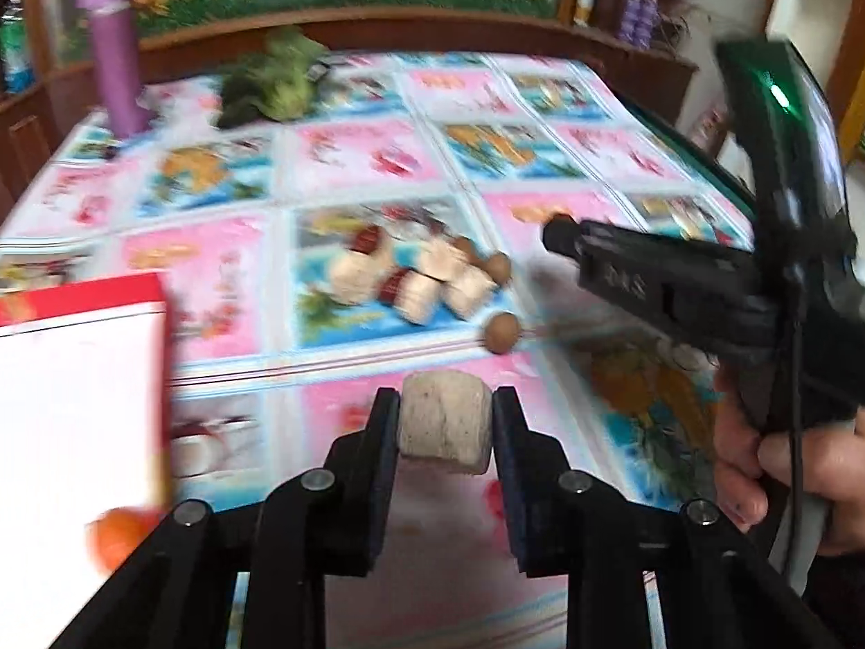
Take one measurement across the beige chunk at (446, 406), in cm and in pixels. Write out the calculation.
Actual span: about 2.6 cm
Opposite edges: (443, 465), (449, 369)
Apparent span = sqrt((449 - 443)^2 + (465 - 369)^2) = 96 px
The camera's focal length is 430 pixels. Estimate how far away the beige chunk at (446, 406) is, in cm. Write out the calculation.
Distance = focal length * actual span / apparent span = 430 * 2.6 / 96 = 11.6 cm
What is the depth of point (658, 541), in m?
0.06
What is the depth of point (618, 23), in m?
1.28
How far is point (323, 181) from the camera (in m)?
0.33
